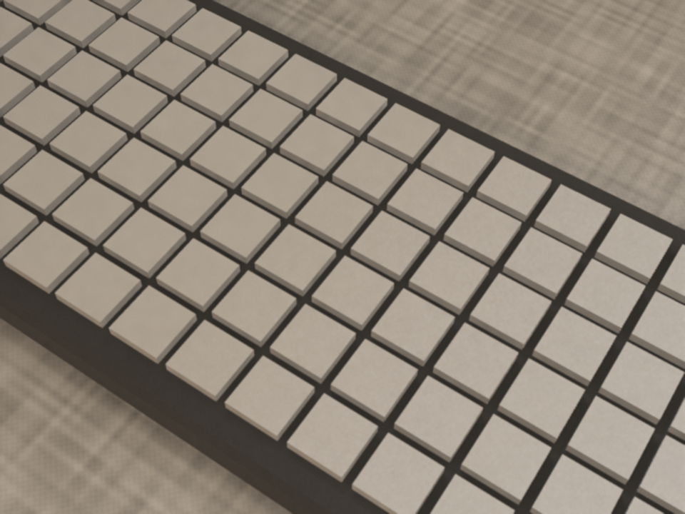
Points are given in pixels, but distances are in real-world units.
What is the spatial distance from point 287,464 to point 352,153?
99mm

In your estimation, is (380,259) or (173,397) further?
(380,259)

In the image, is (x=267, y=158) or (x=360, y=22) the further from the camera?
(x=360, y=22)

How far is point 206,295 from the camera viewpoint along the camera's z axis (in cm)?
25.8

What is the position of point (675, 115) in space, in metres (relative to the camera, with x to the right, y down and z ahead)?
(0.111, -0.047, 0.323)

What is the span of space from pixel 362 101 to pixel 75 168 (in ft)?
0.293

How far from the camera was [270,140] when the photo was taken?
0.952 feet

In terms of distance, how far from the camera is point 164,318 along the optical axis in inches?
10.00

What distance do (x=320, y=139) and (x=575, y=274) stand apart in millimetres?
85

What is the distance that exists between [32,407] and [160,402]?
0.039 meters

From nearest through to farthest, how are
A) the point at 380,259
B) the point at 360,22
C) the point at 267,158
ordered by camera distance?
the point at 380,259
the point at 267,158
the point at 360,22

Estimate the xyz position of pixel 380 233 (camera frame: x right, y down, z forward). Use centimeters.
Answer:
(1.1, -0.7, 27.1)

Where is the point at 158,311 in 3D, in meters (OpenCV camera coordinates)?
(-0.049, 0.014, 0.255)

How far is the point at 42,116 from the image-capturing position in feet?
0.964

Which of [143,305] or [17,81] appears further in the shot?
[17,81]

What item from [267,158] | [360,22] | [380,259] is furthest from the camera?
[360,22]

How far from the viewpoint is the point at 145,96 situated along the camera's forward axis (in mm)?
299

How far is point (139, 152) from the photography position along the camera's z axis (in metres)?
0.286

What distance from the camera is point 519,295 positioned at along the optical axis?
260 millimetres

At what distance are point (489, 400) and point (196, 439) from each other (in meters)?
0.075

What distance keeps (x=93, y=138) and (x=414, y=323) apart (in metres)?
0.113

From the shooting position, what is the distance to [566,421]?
9.49 inches

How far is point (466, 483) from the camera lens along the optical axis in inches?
9.04
